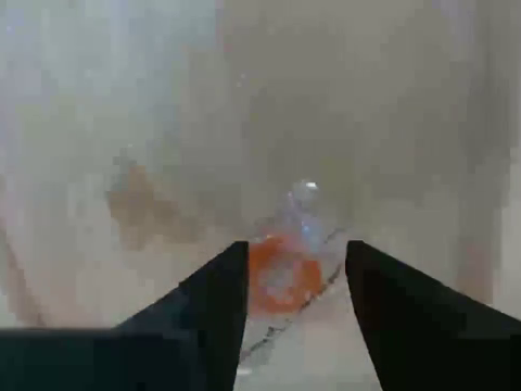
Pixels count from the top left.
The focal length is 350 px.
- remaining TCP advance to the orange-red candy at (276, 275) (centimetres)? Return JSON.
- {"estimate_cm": 1.1}
